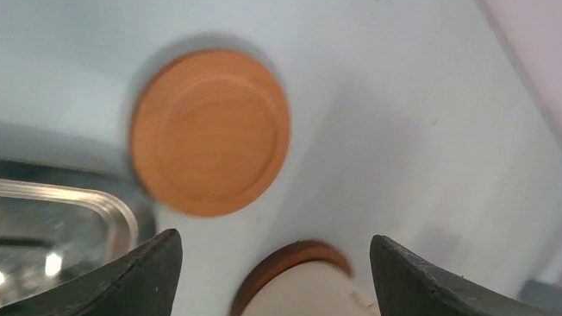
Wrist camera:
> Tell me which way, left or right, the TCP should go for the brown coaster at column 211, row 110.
left
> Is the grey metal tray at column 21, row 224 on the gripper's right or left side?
left
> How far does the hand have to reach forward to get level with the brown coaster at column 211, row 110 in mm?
72
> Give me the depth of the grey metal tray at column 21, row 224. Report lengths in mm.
164
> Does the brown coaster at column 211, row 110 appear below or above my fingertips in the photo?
above
